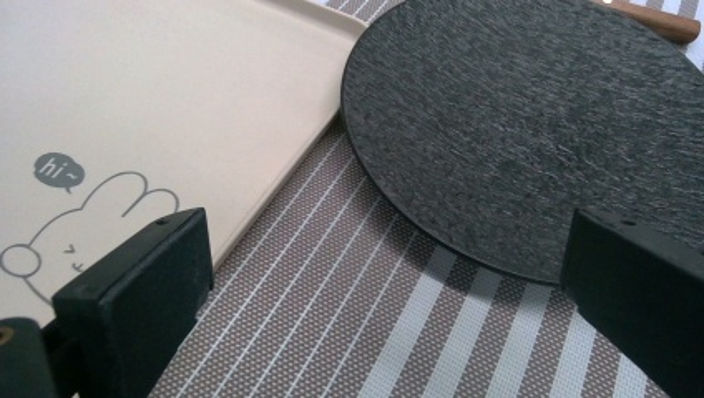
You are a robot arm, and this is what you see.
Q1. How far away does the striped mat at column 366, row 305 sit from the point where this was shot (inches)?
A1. The striped mat at column 366, row 305 sits about 6.6 inches away.

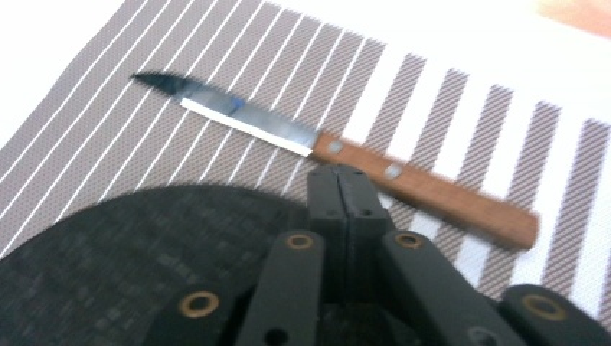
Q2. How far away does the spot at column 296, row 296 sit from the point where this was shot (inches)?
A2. The spot at column 296, row 296 sits about 2.2 inches away.

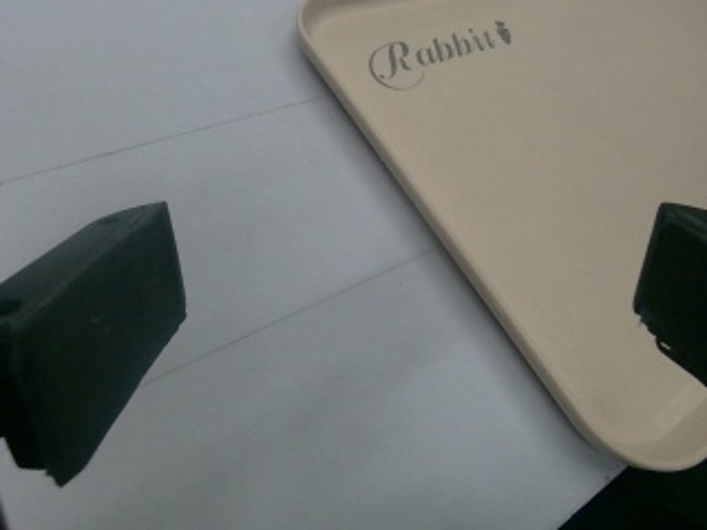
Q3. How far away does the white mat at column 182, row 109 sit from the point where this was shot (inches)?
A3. The white mat at column 182, row 109 sits about 8.4 inches away.

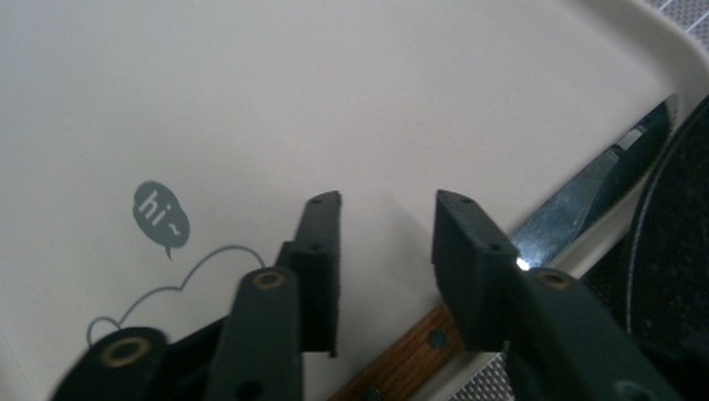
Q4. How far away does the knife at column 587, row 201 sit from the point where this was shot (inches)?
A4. The knife at column 587, row 201 sits about 4.8 inches away.

